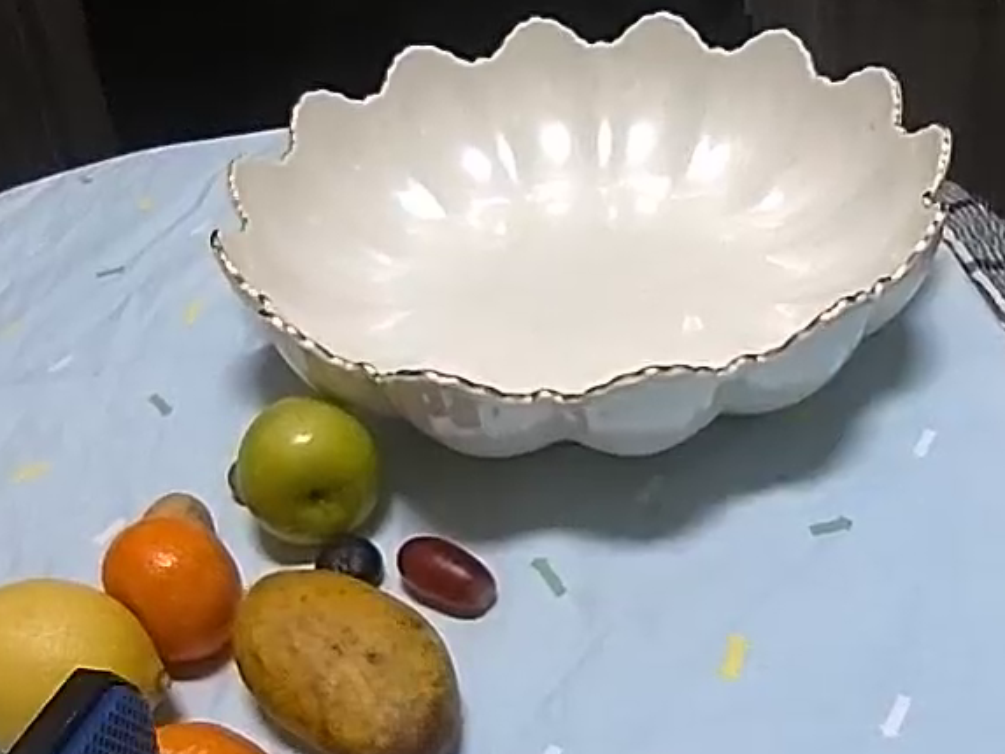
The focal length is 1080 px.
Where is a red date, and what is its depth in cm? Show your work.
Location: (444, 574)
Endpoints: (398, 554), (494, 601)
Size in the image = √((494 − 398)² + (601 − 554)²) = 107 px
Real size ≈ 3.3 cm
Distance = focal length × real size / size in the image = 1080 × 3.3 / 107 = 33.3 cm
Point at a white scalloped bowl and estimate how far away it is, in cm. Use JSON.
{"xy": [630, 241], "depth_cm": 47.8}
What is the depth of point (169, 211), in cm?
54.0
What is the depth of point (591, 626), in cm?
31.7
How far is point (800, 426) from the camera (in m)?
0.377
